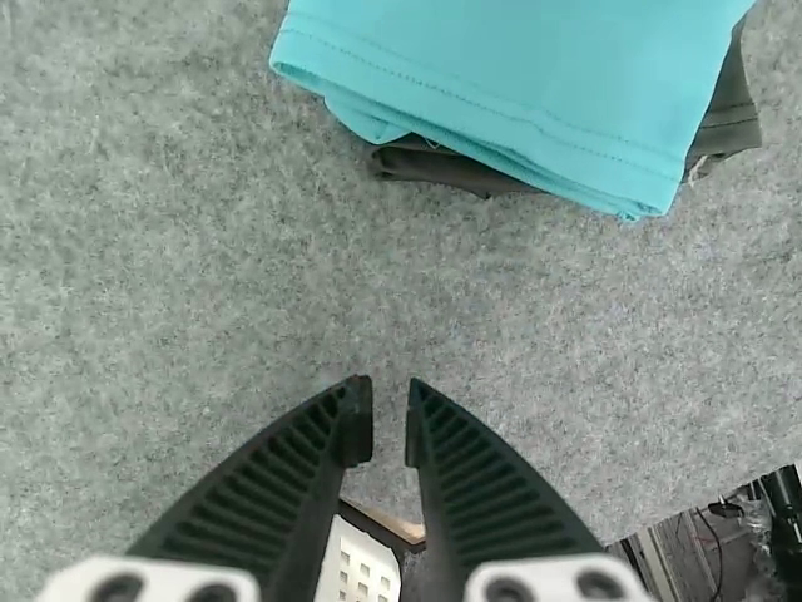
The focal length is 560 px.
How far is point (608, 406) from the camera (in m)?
0.260
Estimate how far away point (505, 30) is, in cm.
18.5
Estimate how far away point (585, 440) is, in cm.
26.1
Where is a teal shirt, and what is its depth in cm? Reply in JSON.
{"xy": [526, 75], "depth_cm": 18.2}
